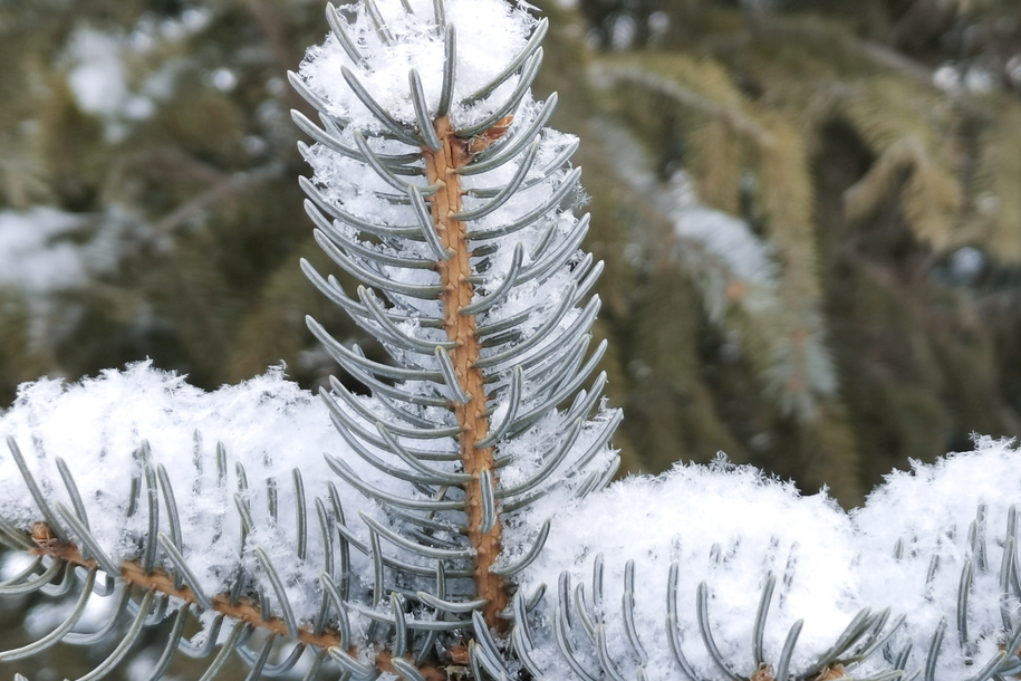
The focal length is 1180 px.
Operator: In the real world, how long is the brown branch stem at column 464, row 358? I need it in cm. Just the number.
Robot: 7.6
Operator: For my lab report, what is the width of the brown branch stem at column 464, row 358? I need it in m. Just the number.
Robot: 0.004
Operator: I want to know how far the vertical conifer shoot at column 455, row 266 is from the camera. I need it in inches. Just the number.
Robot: 6.8
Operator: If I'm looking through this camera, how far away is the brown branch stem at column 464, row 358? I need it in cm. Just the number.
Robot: 17.5
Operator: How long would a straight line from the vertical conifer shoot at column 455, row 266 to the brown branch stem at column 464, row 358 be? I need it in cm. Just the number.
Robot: 1.4
